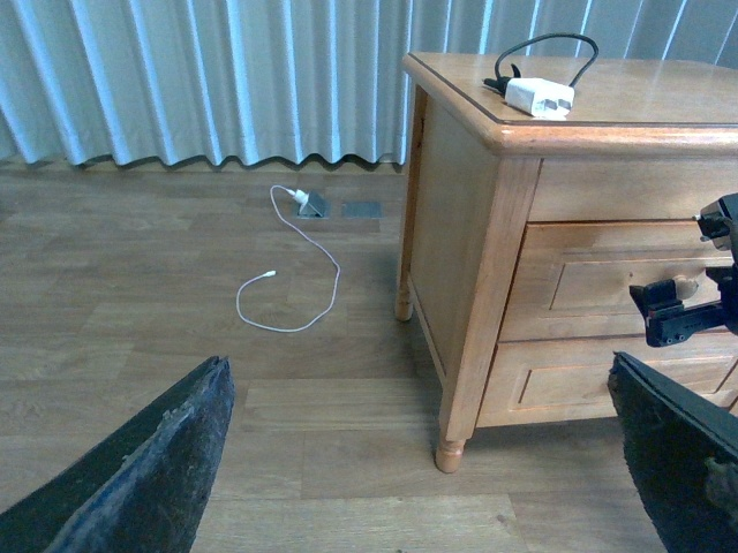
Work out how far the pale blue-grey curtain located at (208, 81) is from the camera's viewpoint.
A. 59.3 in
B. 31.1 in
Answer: A.
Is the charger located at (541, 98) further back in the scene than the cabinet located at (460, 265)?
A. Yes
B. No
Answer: B.
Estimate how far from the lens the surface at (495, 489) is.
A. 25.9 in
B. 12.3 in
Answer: A.
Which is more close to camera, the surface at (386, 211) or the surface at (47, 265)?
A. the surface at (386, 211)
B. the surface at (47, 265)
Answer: B.
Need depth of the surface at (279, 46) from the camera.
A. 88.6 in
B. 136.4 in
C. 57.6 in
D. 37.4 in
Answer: C.
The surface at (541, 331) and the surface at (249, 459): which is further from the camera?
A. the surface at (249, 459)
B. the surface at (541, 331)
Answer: A.
